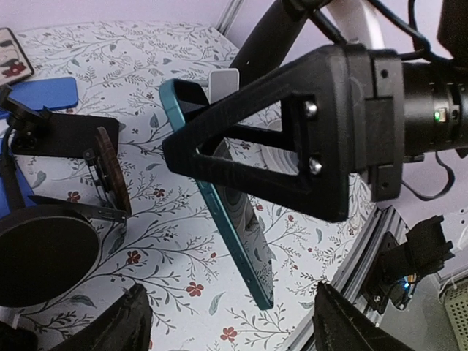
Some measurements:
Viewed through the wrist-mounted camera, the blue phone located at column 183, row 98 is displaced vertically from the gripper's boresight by 0.070 m up.
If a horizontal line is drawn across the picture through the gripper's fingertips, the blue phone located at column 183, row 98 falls above it.
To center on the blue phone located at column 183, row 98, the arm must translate left.
